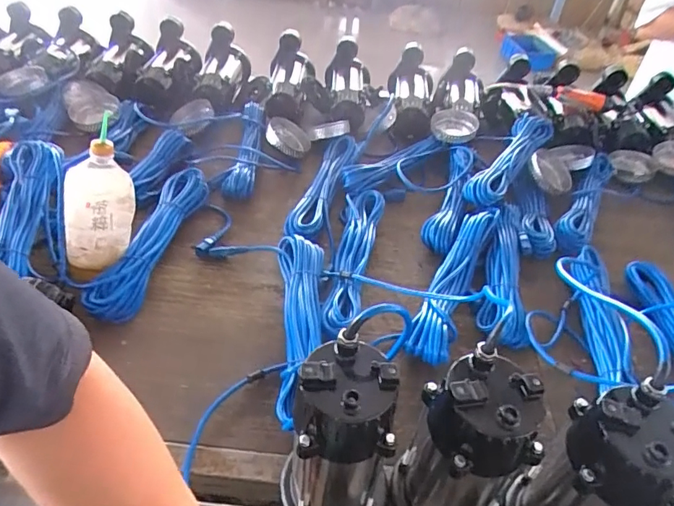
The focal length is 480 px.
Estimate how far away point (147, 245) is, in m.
0.806
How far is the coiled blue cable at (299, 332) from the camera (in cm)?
71.2
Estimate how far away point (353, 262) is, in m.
0.805
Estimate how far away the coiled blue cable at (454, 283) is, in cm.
79.6
